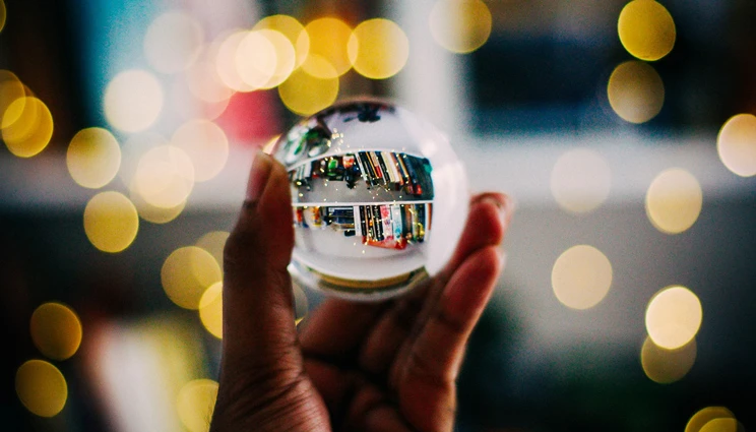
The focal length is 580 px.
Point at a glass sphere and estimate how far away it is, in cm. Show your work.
Pixel: (372, 199)
Edge pixels: (358, 100), (384, 297)
Apparent size = sqrt((384 - 358)^2 + (297 - 100)^2) = 199 px
True size: about 6.0 cm
Distance = focal length * true size / apparent size = 580 * 6.0 / 199 = 17.5 cm
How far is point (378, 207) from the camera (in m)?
0.170
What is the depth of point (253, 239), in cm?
17.4
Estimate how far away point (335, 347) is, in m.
0.253
